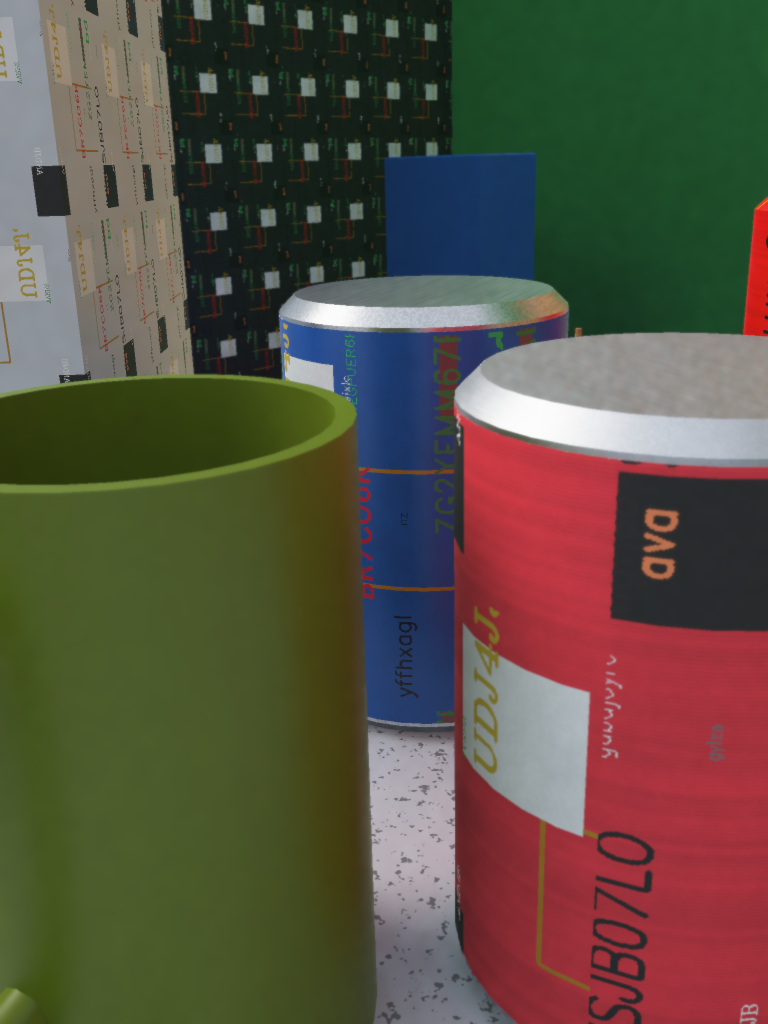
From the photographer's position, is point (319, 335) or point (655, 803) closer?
point (655, 803)

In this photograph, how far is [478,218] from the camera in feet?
7.348

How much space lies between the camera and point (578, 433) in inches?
5.13

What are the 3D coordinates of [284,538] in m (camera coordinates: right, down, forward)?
(-0.013, 0.003, 0.127)

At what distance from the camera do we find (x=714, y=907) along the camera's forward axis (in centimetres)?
14.4

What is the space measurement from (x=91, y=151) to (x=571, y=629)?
0.213 m

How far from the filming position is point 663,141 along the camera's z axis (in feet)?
10.138

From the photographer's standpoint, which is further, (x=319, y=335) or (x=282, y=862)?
(x=319, y=335)

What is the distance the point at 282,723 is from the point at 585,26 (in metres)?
3.483

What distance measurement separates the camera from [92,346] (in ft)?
0.904

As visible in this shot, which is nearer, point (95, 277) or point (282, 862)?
point (282, 862)

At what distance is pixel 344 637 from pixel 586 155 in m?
3.427

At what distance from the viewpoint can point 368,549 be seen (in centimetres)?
24.5

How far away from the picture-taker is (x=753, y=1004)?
150 millimetres

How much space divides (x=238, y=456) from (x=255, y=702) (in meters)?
0.058

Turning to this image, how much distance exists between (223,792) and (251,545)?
3.4 centimetres

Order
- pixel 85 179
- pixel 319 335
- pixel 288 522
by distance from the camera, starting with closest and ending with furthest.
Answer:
pixel 288 522 → pixel 319 335 → pixel 85 179

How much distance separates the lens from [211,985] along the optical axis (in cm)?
14.0

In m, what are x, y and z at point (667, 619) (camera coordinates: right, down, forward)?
(0.037, 0.014, 0.131)

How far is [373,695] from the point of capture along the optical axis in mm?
258

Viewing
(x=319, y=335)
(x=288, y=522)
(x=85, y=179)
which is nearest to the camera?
(x=288, y=522)

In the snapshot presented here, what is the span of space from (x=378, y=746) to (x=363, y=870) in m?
0.096

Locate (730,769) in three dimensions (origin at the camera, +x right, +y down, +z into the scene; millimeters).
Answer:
(47, 35, 136)
